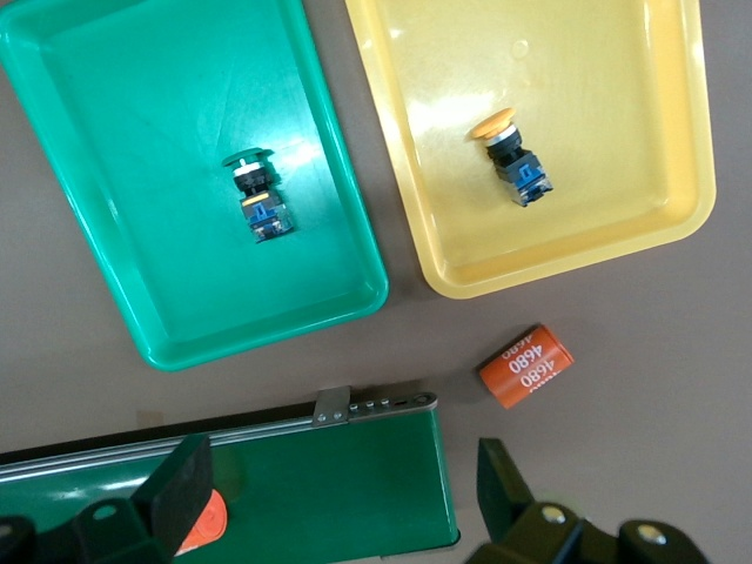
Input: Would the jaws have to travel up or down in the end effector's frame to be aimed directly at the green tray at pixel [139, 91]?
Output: Up.
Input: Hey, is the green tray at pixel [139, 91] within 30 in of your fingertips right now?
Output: Yes.
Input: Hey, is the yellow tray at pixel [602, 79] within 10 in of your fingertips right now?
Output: No.
